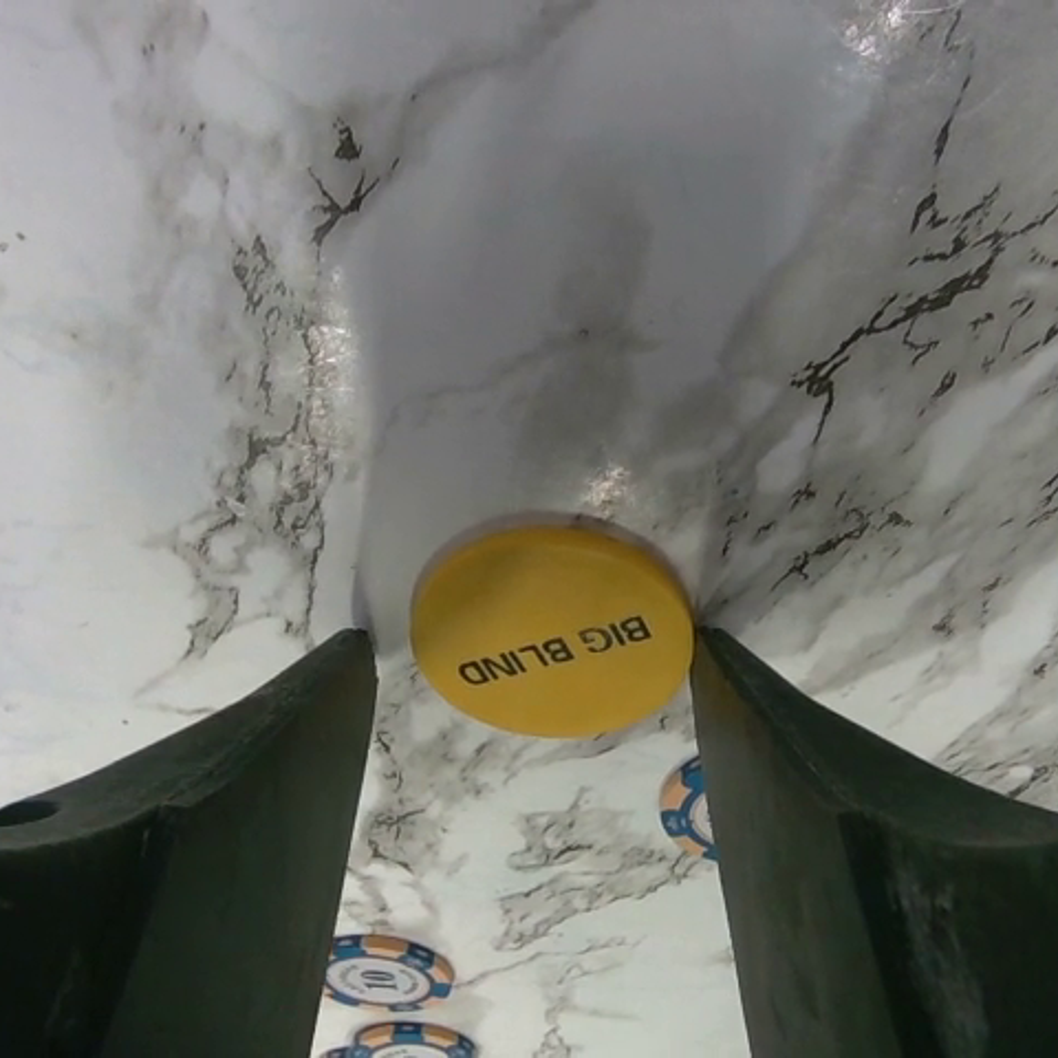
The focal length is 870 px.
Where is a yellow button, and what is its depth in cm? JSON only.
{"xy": [552, 629], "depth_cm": 14.2}
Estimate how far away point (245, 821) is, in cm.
8.6
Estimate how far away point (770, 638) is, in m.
0.147
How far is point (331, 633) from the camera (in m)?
0.150
